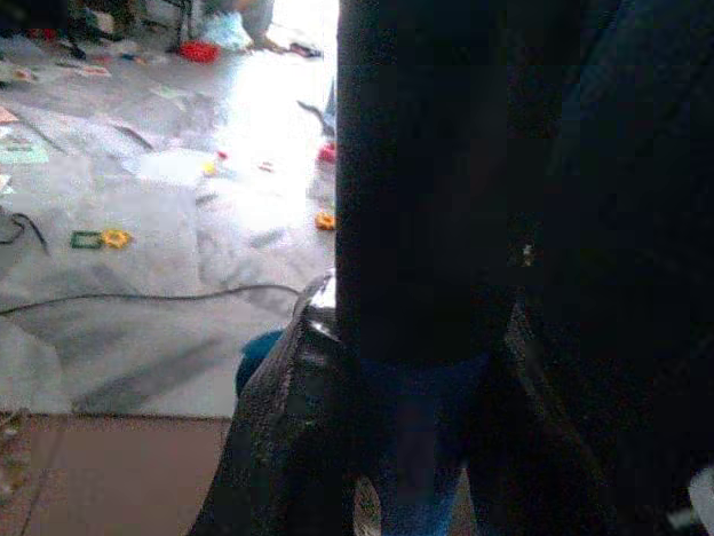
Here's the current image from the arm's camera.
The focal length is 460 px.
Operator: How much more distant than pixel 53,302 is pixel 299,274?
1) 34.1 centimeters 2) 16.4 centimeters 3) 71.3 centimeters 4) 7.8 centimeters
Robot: 1
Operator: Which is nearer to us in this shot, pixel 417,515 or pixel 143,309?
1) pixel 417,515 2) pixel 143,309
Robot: 1
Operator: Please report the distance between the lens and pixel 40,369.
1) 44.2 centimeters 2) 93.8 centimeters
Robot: 2
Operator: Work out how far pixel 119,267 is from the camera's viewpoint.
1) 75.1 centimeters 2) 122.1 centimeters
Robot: 2
